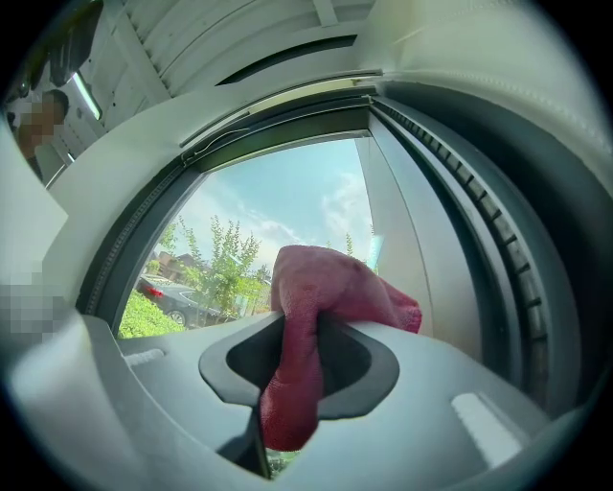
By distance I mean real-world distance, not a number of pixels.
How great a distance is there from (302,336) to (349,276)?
0.05m

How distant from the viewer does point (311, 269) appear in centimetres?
10.2

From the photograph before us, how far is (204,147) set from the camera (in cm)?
38.0

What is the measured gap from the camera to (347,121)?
0.973 ft

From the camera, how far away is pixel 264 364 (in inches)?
2.80

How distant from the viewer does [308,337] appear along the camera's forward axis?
87 millimetres

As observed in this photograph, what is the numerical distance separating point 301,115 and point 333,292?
1.282 feet

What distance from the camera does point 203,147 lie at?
38.1 centimetres

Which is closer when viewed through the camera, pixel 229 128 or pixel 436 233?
pixel 436 233

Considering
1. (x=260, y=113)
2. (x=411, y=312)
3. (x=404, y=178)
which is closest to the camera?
(x=411, y=312)

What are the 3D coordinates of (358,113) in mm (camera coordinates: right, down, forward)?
(126, -312, 268)

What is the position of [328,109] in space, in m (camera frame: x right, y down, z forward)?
(0.050, -0.307, 0.261)

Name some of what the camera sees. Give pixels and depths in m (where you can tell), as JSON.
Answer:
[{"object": "cloth", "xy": [325, 287], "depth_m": 0.096}, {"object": "glass", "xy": [267, 220]}]

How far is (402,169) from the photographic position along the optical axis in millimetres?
148

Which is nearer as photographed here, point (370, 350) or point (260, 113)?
point (370, 350)

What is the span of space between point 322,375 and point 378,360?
0.06 m

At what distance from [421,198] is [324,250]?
107 mm

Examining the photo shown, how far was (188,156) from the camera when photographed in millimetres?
413
